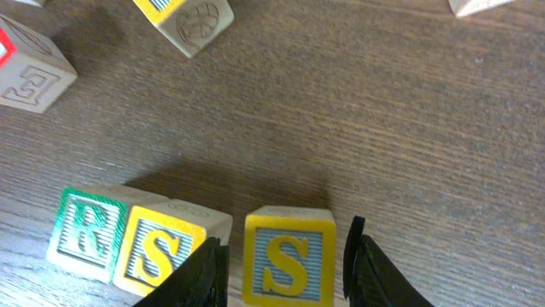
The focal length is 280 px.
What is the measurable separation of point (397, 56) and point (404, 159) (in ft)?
0.15

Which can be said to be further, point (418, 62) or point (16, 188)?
point (16, 188)

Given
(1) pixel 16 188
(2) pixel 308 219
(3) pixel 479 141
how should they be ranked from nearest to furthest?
(2) pixel 308 219, (3) pixel 479 141, (1) pixel 16 188

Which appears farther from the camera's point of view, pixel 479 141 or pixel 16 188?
pixel 16 188

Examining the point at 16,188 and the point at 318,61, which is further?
the point at 16,188

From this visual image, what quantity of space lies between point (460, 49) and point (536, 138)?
46 millimetres

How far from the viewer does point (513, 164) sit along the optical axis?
10.9 centimetres

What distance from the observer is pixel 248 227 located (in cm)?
9.3

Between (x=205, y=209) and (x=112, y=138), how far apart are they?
6.3cm

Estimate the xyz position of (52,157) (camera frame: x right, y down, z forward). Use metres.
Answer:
(-0.115, 0.002, 0.145)

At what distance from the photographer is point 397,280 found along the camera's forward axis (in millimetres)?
62

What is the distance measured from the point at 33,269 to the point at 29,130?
2.90 inches

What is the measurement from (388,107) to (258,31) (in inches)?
2.74

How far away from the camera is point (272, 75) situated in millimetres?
129

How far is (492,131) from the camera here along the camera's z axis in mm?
111

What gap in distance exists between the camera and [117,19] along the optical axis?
14.6 cm

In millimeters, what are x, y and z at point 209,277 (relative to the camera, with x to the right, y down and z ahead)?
(-17, 36, 79)

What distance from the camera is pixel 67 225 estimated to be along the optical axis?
0.10m

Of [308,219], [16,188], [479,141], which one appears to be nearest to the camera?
[308,219]

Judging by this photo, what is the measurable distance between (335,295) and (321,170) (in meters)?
0.05

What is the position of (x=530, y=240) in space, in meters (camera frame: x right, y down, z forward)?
(0.101, 0.034, 0.106)

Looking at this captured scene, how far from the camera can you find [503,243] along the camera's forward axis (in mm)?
107

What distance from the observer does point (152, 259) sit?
0.10m
